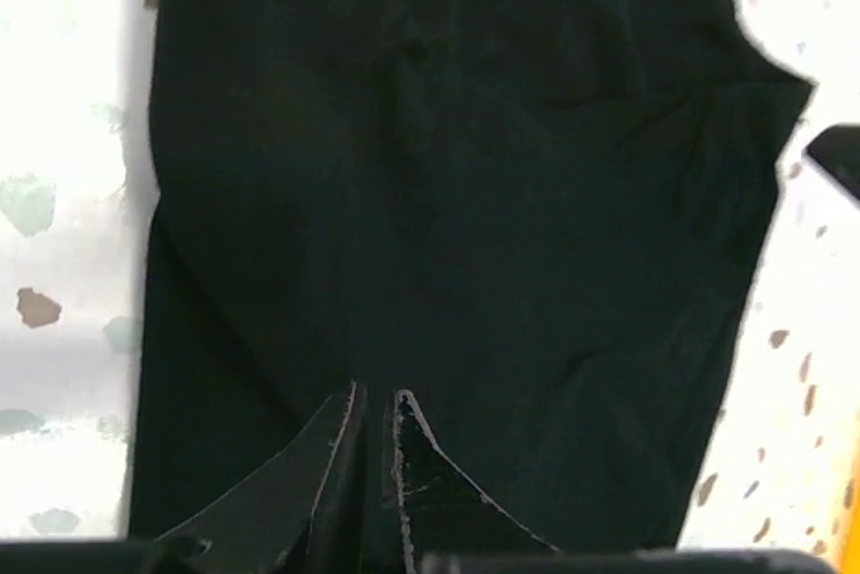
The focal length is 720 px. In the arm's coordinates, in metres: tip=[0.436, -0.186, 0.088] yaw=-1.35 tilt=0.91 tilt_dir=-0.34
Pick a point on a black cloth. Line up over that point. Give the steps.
Black cloth: at (469, 137)
Where the gripper would land: (254, 349)
Error right in the picture: about 0.074 m
Error up in the picture: about 0.061 m
Picture right, in the arm's axes = (cos(yaw), sin(yaw)) = (cos(-1.35), sin(-1.35)) = (0.219, -0.976)
Picture up, in the arm's axes = (-sin(yaw), cos(yaw)) = (0.976, 0.219)
Move = error right * picture right + error up * picture up = 0.074 * (0.219, -0.976) + 0.061 * (0.976, 0.219) = (0.076, -0.059) m
Goal = tip + move = (0.436, -0.186) + (0.076, -0.059) = (0.512, -0.245) m
Length of the move = sqrt(0.076^2 + (-0.059)^2) = 0.096 m
Lined up before moving (within 0.02 m)? 0.096 >= 0.02, so no
